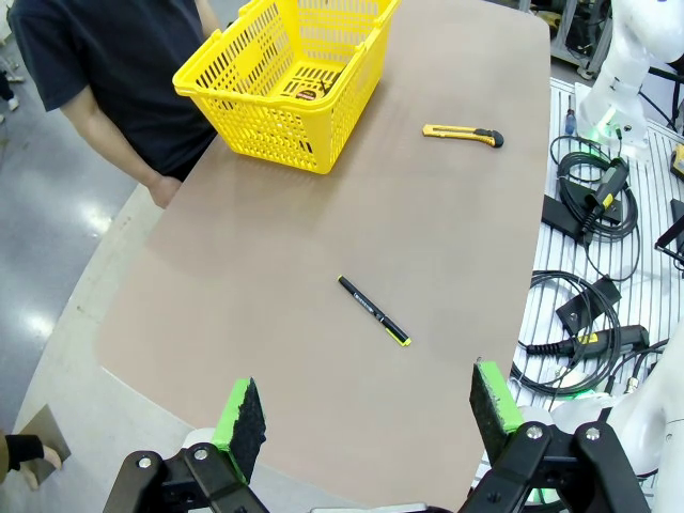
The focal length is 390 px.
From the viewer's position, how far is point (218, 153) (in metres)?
0.665

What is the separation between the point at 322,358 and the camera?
1.633 ft

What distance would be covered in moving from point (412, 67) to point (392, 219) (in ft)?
1.247

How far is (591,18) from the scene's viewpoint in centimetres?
169.0

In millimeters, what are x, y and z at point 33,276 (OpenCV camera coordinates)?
(-1718, 93, 1679)

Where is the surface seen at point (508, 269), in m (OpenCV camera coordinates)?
(0.244, 0.015, 0.529)

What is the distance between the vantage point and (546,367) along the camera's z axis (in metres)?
0.590

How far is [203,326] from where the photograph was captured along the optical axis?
52.9 centimetres

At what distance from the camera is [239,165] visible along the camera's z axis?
25.49 inches

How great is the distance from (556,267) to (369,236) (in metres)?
0.399

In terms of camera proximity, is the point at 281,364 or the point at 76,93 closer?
the point at 281,364

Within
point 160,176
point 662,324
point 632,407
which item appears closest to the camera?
point 632,407

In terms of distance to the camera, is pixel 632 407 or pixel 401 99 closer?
pixel 632 407

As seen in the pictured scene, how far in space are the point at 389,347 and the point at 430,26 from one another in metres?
0.765

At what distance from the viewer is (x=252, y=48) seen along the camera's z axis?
0.613 metres

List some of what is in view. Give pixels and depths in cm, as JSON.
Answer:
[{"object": "basket", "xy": [280, 81], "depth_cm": 72.2}]

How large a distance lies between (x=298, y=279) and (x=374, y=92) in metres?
0.406

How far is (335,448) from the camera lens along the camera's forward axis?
1.463ft
